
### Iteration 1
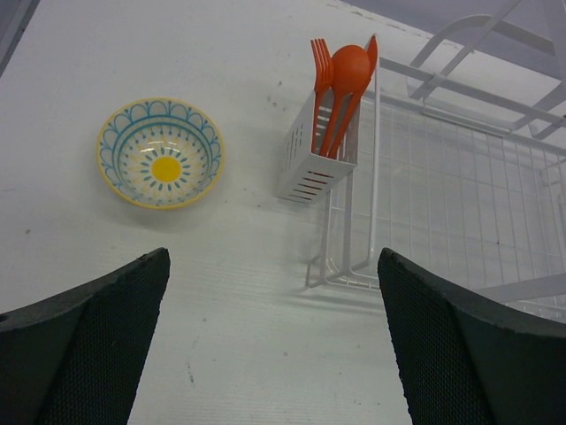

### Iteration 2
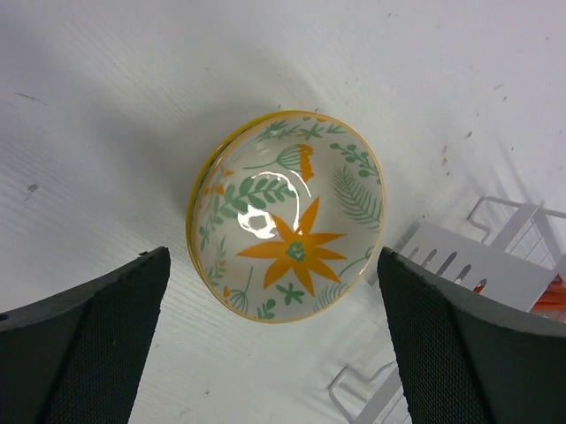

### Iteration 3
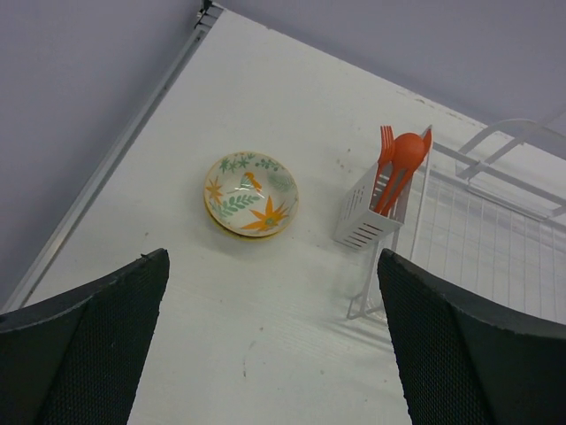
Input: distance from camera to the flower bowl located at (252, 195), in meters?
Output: The depth of the flower bowl located at (252, 195) is 0.492 metres.
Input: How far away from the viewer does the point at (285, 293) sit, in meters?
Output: The point at (285, 293) sits 0.456 metres from the camera.
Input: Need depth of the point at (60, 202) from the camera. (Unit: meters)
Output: The camera sees the point at (60, 202) at a depth of 0.462 metres.
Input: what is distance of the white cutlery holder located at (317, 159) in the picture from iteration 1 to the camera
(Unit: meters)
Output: The distance from the camera to the white cutlery holder located at (317, 159) in the picture from iteration 1 is 0.313 metres.
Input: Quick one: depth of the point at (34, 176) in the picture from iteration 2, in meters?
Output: The camera's distance to the point at (34, 176) in the picture from iteration 2 comes out to 0.186 metres.
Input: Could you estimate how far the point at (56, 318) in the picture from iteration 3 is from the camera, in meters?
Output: Seen from the camera, the point at (56, 318) in the picture from iteration 3 lies at a depth of 0.081 metres.
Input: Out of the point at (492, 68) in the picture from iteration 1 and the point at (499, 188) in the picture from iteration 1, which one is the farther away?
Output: For the point at (492, 68) in the picture from iteration 1 versus the point at (499, 188) in the picture from iteration 1, the deeper object is the point at (492, 68) in the picture from iteration 1.
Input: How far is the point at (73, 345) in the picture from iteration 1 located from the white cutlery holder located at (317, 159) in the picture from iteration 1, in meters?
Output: Straight-line distance, the point at (73, 345) in the picture from iteration 1 to the white cutlery holder located at (317, 159) in the picture from iteration 1: 0.254 metres.
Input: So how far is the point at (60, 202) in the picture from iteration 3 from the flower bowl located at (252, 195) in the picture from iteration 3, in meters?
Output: The vector from the point at (60, 202) in the picture from iteration 3 to the flower bowl located at (252, 195) in the picture from iteration 3 has a length of 0.260 metres.
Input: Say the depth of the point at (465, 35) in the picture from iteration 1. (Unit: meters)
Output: Relative to the camera, the point at (465, 35) in the picture from iteration 1 sits at a depth of 0.628 metres.
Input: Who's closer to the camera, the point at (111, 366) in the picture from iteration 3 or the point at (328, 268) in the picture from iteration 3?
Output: Weighing the point at (111, 366) in the picture from iteration 3 against the point at (328, 268) in the picture from iteration 3 for camera distance, the nearer is the point at (111, 366) in the picture from iteration 3.
